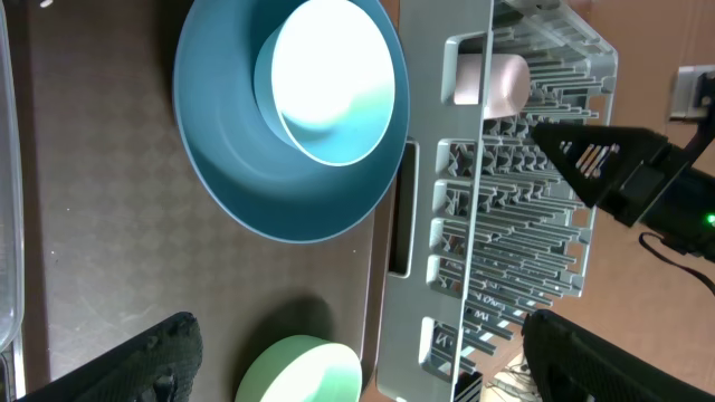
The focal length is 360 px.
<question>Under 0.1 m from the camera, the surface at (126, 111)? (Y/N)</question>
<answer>N</answer>
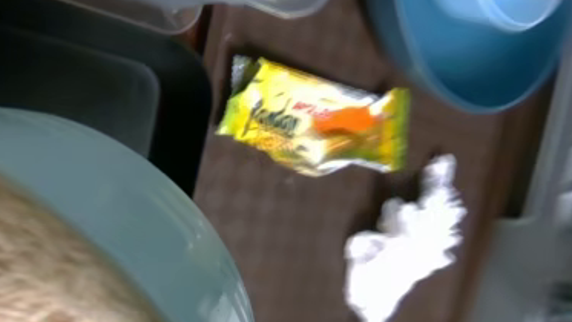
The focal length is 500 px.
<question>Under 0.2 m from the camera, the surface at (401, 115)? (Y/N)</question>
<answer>N</answer>
